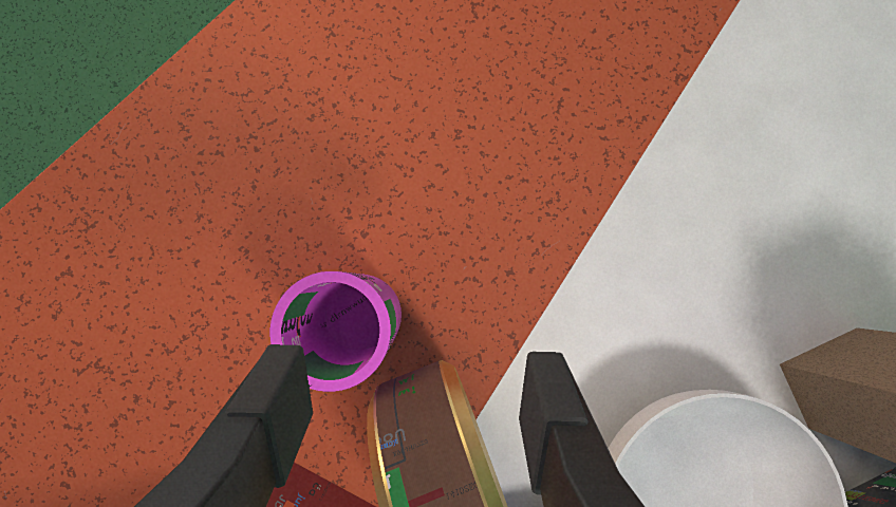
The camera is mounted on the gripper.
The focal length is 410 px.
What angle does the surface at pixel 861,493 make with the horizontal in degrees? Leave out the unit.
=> 70
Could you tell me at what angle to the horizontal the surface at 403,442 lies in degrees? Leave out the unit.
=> 46
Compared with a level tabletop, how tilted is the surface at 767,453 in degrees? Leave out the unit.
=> 44
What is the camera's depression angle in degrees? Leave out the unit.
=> 86
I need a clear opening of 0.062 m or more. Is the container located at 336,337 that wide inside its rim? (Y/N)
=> N.
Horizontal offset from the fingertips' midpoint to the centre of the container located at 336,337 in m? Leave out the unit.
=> 0.032
